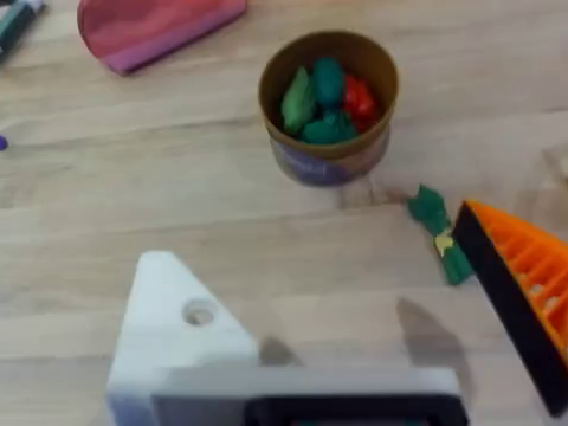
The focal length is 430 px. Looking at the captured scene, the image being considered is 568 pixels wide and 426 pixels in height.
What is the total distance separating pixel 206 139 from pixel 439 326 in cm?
36.4

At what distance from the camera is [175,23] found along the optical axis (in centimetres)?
59.6

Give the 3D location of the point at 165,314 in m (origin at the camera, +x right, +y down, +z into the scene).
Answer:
(-0.039, 0.033, 0.137)

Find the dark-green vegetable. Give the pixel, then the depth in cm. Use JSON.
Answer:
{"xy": [439, 231], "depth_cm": 47.6}

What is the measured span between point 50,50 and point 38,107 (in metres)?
0.125

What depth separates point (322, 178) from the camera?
1.651 ft

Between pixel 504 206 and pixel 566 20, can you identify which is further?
pixel 566 20

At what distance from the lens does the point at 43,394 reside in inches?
17.42

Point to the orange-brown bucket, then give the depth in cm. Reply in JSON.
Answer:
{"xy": [328, 101], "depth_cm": 48.2}

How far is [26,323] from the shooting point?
0.479 meters

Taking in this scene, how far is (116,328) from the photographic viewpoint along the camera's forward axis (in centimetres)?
46.9

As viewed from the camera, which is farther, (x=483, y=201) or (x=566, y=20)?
(x=566, y=20)

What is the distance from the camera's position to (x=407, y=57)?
612 millimetres

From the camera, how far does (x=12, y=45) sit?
2.296 feet

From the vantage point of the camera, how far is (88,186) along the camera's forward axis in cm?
56.0

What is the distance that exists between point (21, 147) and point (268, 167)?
366 mm

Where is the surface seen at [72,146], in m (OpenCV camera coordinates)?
(-0.301, -0.095, 0.595)

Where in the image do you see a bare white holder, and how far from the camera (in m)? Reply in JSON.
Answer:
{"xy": [173, 326], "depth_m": 0.133}

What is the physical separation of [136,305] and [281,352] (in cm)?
32.8
